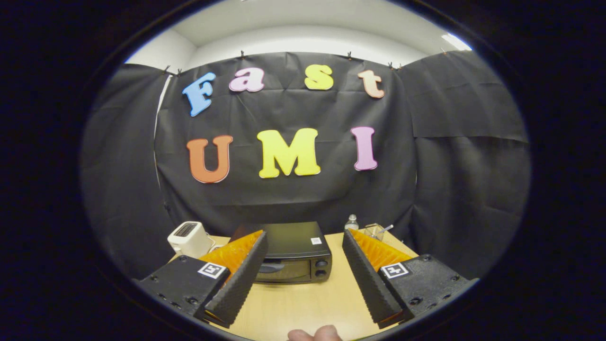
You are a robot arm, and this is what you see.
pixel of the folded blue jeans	can't see any folded blue jeans
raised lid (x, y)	not in view
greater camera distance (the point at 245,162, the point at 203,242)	the point at 245,162
